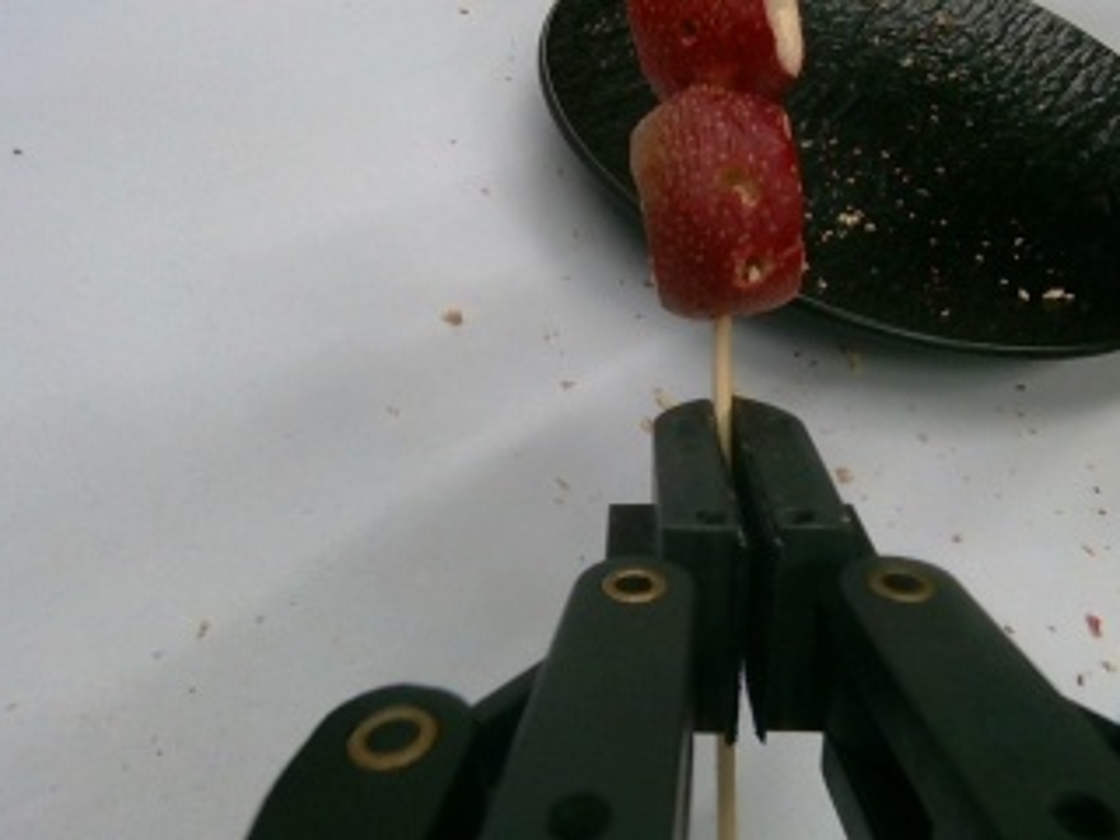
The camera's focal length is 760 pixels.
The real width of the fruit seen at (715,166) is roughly 1.9 cm.
